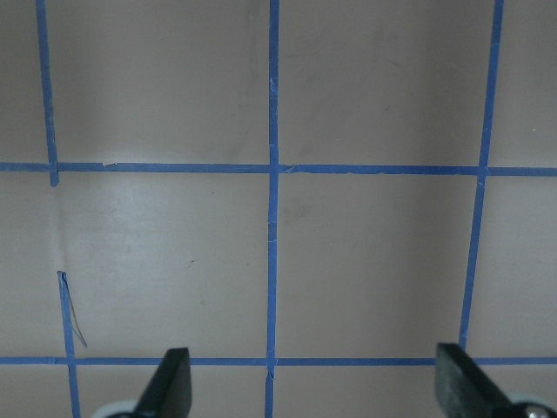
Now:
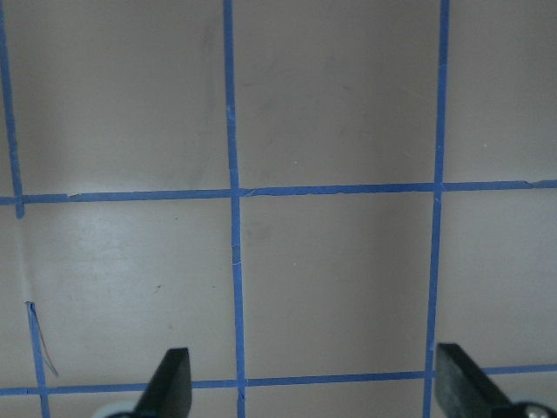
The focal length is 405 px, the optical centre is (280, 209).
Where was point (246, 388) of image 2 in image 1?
[275, 367]
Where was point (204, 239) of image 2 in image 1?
[240, 214]
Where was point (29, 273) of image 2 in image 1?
[61, 243]
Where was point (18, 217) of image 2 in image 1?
[52, 184]
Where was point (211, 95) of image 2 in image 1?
[255, 66]
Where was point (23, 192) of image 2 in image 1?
[58, 160]
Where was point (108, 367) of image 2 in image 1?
[137, 340]
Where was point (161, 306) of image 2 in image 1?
[193, 281]
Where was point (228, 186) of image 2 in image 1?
[267, 162]
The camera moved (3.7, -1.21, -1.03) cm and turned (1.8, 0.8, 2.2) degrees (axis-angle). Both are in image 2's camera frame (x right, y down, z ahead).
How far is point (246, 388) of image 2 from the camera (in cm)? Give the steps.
In image 1: (275, 367)
Lens distortion: small
With the camera's turn undone = (275, 367) rotated by (-1.8, -0.8, -2.2) degrees = (276, 382)
Shift in x = 276 - 246 = 30 px
Pixels from centre = 276 - 280 = -4 px
Depth = (focal length · move right - pixels from centre · move ahead) / shift = (405 · 3.7 - (-4) · (-1.03)) / 30 = (1498.5 - 4.12) / 30 = 1494.38 / 30 = 49.8 cm
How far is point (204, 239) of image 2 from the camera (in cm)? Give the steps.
In image 1: (240, 214)
Lens distortion: small
With the camera's turn undone = (240, 214) rotated by (-1.8, -0.8, -2.2) degrees = (235, 228)
Shift in x = 235 - 204 = 31 px
Pixels from centre = 235 - 280 = -45 px
Depth = (focal length · move right - pixels from centre · move ahead) / shift = (405 · 3.7 - (-45) · (-1.03)) / 31 = (1498.5 - 46.35) / 31 = 1452.15 / 31 = 46.8 cm
